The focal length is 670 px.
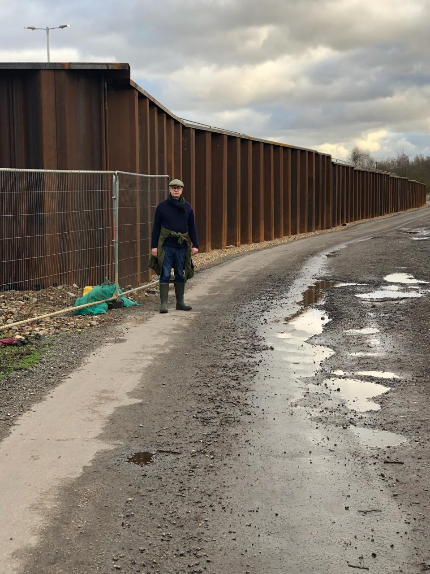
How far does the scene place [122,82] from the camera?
11086 mm

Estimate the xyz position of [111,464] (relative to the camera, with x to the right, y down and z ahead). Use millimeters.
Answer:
(-613, 1048, 3941)

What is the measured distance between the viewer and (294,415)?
478 cm

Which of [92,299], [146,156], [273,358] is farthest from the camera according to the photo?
[146,156]

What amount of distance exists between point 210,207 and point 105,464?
16.0m

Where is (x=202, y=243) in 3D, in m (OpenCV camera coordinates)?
(-0.35, -1.24, 19.14)

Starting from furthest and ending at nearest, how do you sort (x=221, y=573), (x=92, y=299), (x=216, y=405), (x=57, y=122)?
(x=57, y=122)
(x=92, y=299)
(x=216, y=405)
(x=221, y=573)

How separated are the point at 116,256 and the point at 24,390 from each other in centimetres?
403

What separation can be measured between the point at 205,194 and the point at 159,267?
34.0 feet

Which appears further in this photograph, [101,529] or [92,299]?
[92,299]

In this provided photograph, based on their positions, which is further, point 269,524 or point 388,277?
point 388,277

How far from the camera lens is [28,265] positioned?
366 inches

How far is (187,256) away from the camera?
371 inches

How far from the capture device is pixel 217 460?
3982 mm

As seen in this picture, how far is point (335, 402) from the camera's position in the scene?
5039mm

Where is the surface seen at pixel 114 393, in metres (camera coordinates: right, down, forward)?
(-0.81, 0.86, 5.38)

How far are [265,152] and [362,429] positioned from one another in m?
21.3

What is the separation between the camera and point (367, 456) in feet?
13.2

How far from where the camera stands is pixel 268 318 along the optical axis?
8.48 m

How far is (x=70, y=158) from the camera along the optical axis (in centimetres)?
1077

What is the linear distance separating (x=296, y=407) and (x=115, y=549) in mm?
2254

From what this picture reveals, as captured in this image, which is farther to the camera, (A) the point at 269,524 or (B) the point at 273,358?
(B) the point at 273,358

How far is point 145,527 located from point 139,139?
9.69 metres
